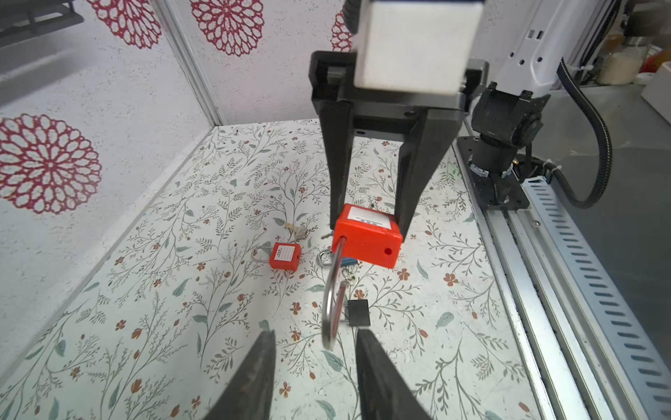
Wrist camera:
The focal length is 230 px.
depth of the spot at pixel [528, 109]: 13.2 inches.
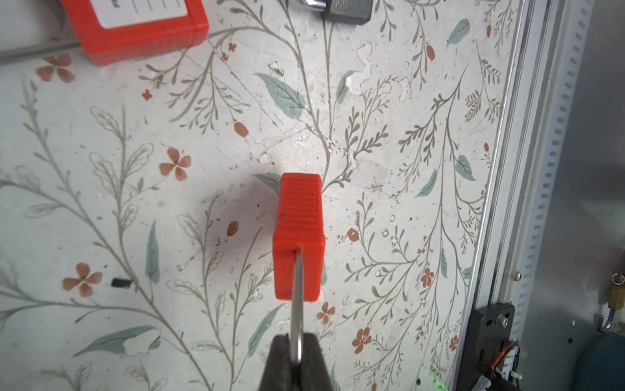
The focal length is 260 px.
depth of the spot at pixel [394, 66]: 7.1 inches.
